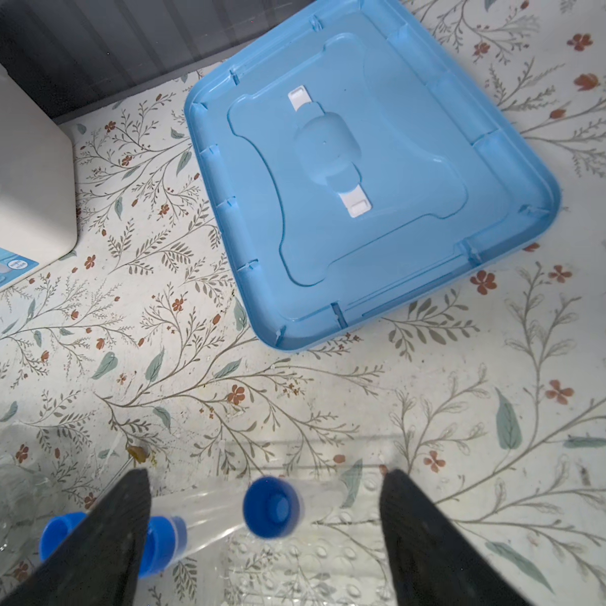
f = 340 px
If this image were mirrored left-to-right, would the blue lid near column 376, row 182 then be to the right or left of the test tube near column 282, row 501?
left
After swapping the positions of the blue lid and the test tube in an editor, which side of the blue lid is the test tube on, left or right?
right
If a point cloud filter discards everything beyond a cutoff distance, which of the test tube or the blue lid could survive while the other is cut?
the test tube
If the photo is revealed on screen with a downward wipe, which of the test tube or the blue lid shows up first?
the blue lid
